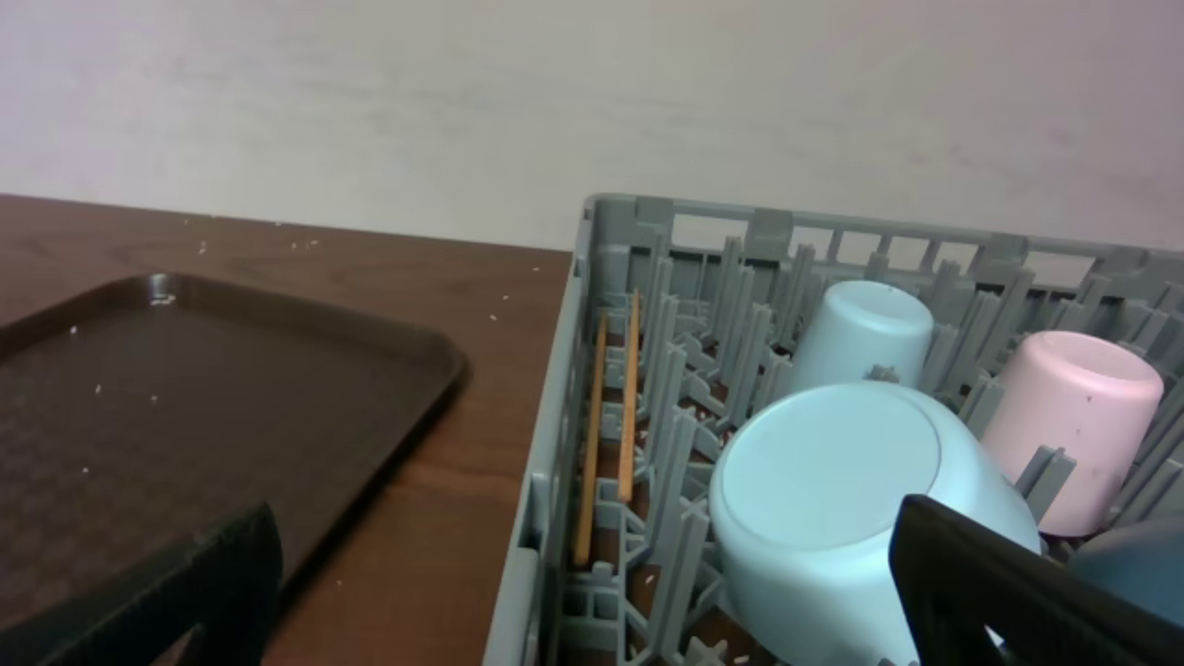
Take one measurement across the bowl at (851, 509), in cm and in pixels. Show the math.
Actual size ~ 11.2 cm
Edge pixels: (742, 626), (963, 421)
Size in pixels = sqrt((963 - 742)**2 + (626 - 421)**2) = 301 px
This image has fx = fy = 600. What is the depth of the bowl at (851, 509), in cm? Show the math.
Depth = focal length * actual size / size in pixels = 600 * 11.2 / 301 = 22.3 cm
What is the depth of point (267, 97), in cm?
57.1
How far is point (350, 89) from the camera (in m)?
0.563
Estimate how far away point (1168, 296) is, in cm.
43.9
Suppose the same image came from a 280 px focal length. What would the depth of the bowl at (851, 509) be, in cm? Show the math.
Depth = focal length * actual size / size in pixels = 280 * 11.2 / 301 = 10.4 cm
